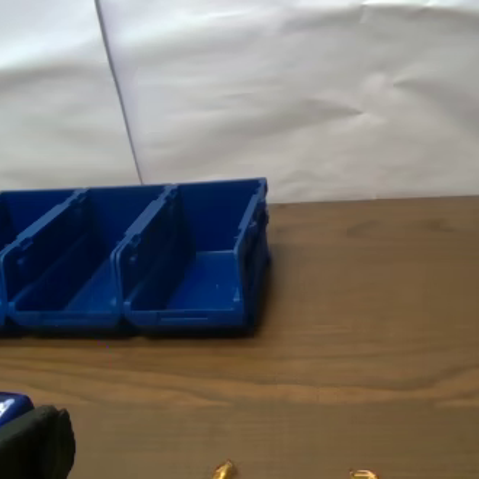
- How far to the left or right of where the gripper is pointing is the blue tray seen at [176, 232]? Answer in a sentence.
- The left/right gap between the gripper fingers and the blue tray measures 5.0 inches left.
- How far should I advance the hand so its fingertips are level with the blue tray? Answer in a sentence.
- The approach-axis offset between the TCP and the blue tray is 13.8 inches.
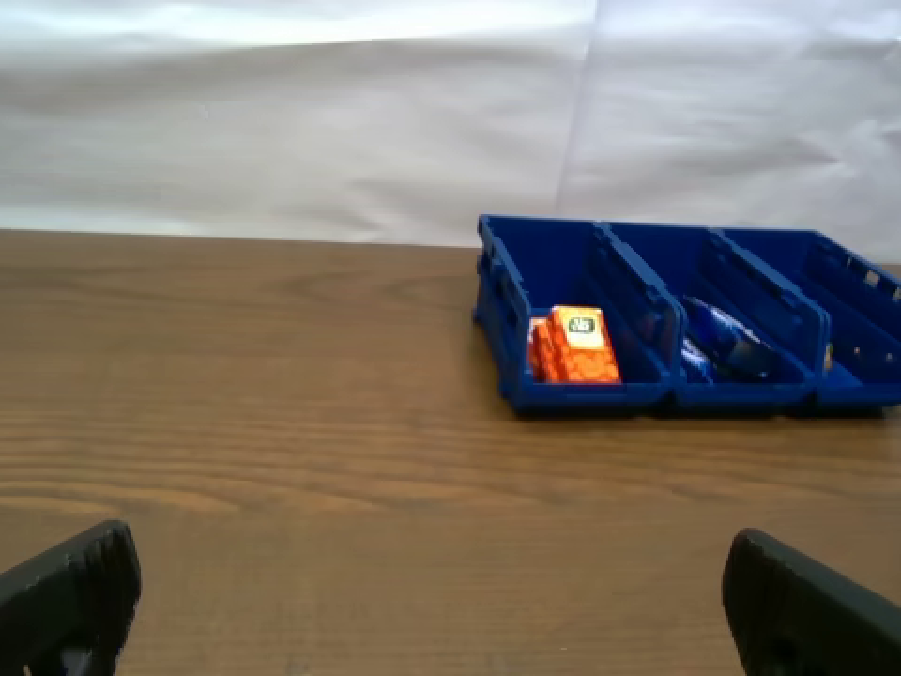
- How far to the left or right of where the gripper is pointing is the blue tray seen at [622, 269]? Answer in a sentence.
- The left/right gap between the gripper fingers and the blue tray seen at [622, 269] measures 4.8 inches right.
- How far should I advance the hand so its fingertips are level with the blue tray seen at [622, 269]? Answer in a sentence.
- The approach-axis offset between the TCP and the blue tray seen at [622, 269] is 13.6 inches.
